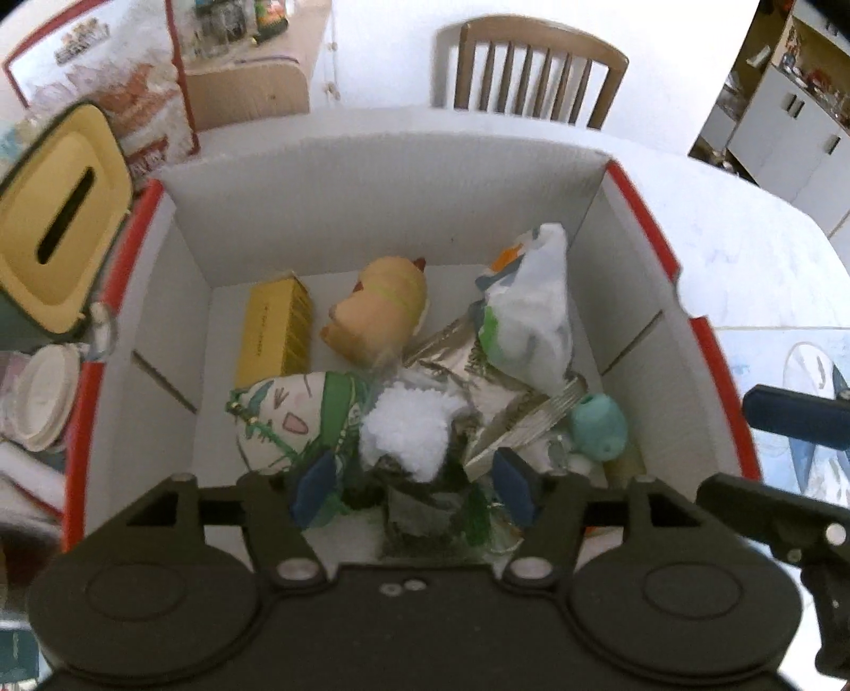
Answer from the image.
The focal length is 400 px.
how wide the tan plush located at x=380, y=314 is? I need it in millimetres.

Something like 42 mm.

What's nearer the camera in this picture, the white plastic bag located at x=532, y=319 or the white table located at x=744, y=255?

Should be the white plastic bag.

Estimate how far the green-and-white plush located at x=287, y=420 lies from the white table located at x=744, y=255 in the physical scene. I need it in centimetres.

I'd say 49.9 cm.

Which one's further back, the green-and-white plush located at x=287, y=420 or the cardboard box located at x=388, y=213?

I think the cardboard box.

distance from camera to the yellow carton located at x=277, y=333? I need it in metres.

Estimated at 0.203 m.

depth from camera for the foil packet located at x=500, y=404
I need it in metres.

0.187 m from the camera.

